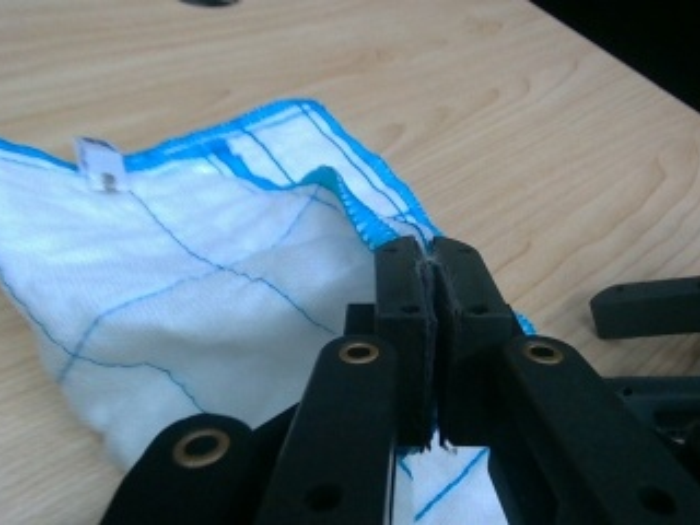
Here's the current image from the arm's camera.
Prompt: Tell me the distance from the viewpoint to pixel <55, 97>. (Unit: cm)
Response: Roughly 23 cm from the viewpoint.

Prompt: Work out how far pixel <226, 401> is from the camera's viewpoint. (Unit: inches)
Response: 6 in, roughly.

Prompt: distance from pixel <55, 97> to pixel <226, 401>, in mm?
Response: About 174 mm apart.

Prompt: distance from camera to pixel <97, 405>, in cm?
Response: Approximately 14 cm.

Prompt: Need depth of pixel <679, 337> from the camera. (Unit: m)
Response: Approximately 0.20 m.

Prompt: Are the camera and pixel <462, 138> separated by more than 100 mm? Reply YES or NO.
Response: YES

